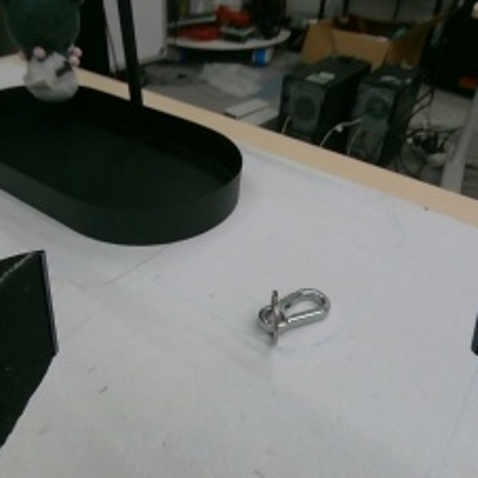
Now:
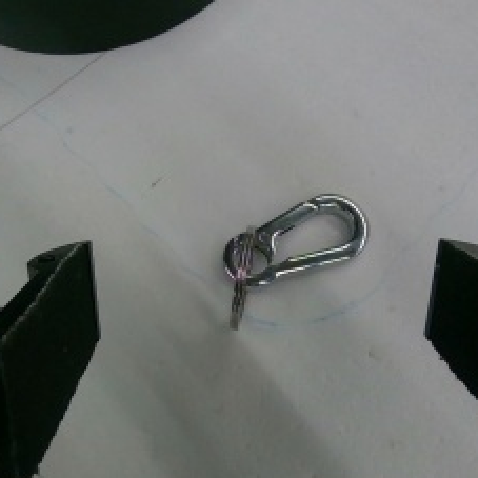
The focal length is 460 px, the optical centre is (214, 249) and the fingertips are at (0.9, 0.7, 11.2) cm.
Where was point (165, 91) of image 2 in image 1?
[206, 257]
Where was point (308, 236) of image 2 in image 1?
[300, 307]
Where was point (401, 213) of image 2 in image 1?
[344, 296]
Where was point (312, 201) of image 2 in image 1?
[298, 291]
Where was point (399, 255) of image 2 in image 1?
[348, 314]
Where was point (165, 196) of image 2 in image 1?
[218, 300]
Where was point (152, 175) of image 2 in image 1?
[209, 292]
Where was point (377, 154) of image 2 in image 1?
[324, 273]
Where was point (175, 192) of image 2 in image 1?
[224, 297]
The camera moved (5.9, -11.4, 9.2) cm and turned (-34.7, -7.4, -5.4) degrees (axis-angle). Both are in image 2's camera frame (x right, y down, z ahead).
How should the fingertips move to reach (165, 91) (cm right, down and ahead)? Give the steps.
Same point in image 1: (206, 257)
Lens distortion: small
Corrected for the turn = (206, 257) rotated by (34.7, 7.4, 5.4) degrees = (287, -57)
Parallax in y = -57 − 91 = -148 px
Pixels from centre = -57 − 249 = -306 px
Depth = (focal length × move down − pixels from centre × move ahead) / parallax = (460 × (-11.4) − (-306) × 9.2) / (-148) = (-5244 − (-2815.2)) / (-148) = -2428.8 / (-148) = 16.4 cm
Right of the camera = (x − centre x) × depth / focal length = (165 − 214) × 16.4 / 460 = -1.7 cm
Down from the camera = (y − centre y) × depth / focal length = (91 − 249) × 16.4 / 460 = -5.6 cm
From the fingertips = (right, down, depth) − fingertips = (-1.7, -5.6, 16.4) − (0.9, 0.7, 11.2) = (-2.6, -6.3, 5.2) cm
Would the fingertips close on that exact spot? no
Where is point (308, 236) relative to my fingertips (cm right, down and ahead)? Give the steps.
Same point in image 1: (300, 307)
Lens distortion: small
Corrected for the turn = (300, 307) rotated by (34.7, 7.4, 5.4) degrees = (387, 19)
Parallax in y = 19 − 236 = -217 px
Pixels from centre = 19 − 249 = -230 px
Depth = (focal length × move down − pixels from centre × move ahead) / parallax = (460 × (-11.4) − (-230) × 9.2) / (-217) = (-5244 − (-2116)) / (-217) = -3128 / (-217) = 14.4 cm
Right of the camera = (x − centre x) × depth / focal length = (308 − 214) × 14.4 / 460 = 2.9 cm
Down from the camera = (y − centre y) × depth / focal length = (236 − 249) × 14.4 / 460 = -0.4 cm
From the fingertips = (right, down, depth) − fingertips = (2.9, -0.4, 14.4) − (0.9, 0.7, 11.2) = (2.0, -1.1, 3.2) cm
Would the fingertips close on that exact spot? no
